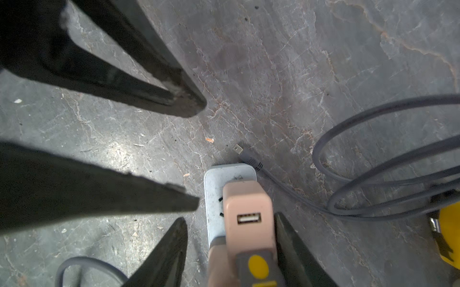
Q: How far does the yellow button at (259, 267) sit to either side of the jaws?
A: I'd say 0.6 in right.
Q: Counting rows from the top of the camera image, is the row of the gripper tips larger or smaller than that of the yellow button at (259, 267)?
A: The row number is smaller for the gripper tips.
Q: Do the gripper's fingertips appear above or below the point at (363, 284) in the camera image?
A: In the camera image, the gripper's fingertips are above the point at (363, 284).
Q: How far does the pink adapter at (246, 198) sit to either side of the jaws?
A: I'd say 0.4 in right.
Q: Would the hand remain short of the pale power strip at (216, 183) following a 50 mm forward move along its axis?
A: No.
